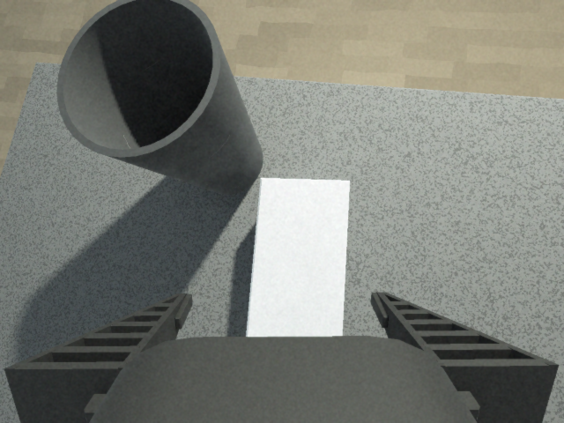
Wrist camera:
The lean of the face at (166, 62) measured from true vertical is 6°.
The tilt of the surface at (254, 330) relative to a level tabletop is 0°.
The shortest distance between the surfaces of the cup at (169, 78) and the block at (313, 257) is 0.5 inches.
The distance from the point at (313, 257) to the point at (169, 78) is 4.8 inches.
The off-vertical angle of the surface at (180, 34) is 6°.
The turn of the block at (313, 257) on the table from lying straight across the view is 85°.
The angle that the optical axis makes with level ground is 75°.
